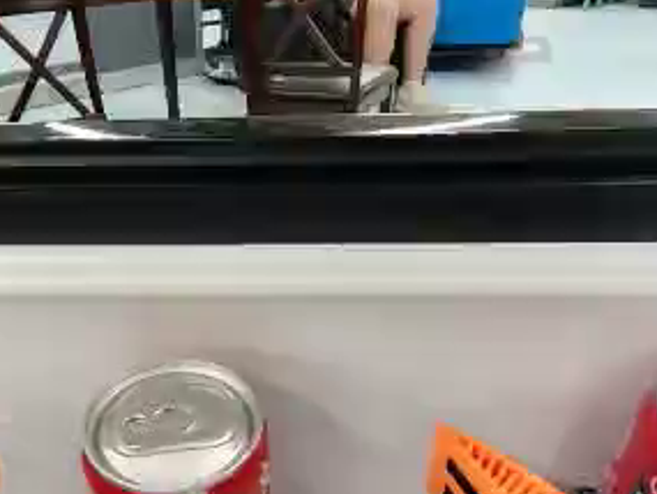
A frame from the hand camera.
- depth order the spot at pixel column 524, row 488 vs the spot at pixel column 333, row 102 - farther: the spot at pixel column 333, row 102
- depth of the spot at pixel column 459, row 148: 0.16 metres
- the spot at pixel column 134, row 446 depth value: 0.14 metres
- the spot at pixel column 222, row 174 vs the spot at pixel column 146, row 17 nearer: the spot at pixel column 222, row 174
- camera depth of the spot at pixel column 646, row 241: 0.17 metres
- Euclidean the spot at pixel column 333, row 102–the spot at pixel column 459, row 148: 1.70 metres
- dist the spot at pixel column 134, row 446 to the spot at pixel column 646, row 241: 0.15 metres
